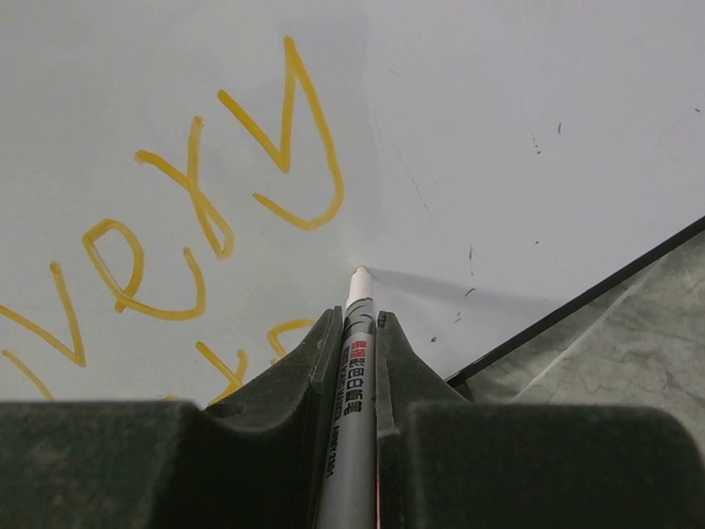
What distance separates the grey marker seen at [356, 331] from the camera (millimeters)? It's about 133 mm away.
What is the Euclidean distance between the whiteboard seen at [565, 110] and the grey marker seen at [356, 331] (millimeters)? Roughly 109 mm.
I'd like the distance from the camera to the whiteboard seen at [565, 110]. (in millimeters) Around 165 mm.
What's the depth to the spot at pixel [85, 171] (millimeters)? About 168 mm from the camera.
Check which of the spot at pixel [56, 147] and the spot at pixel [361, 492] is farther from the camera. It's the spot at pixel [56, 147].
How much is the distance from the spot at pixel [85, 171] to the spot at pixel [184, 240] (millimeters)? Around 39 mm.
